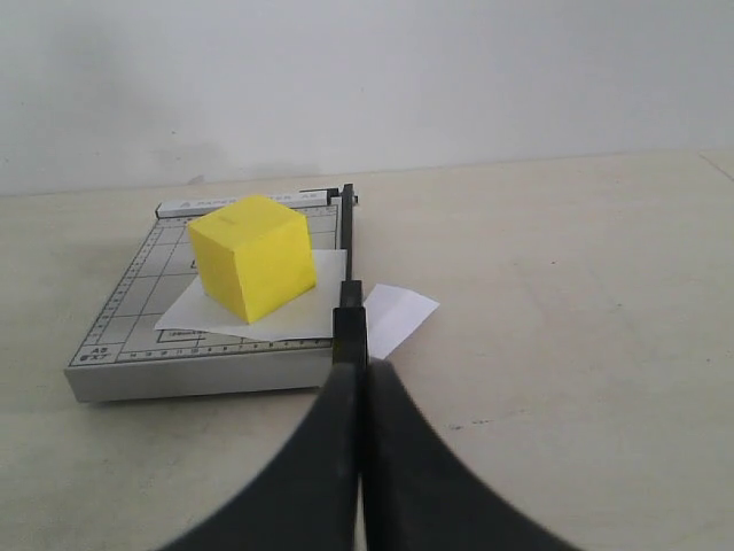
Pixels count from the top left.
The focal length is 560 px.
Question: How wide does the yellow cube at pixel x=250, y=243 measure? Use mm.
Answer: Something like 87 mm.

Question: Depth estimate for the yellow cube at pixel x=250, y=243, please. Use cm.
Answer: About 37.9 cm from the camera.

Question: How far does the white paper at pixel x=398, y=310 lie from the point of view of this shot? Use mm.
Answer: I'd estimate 424 mm.

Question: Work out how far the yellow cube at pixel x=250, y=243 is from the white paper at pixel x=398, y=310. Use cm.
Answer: Close to 12.2 cm.

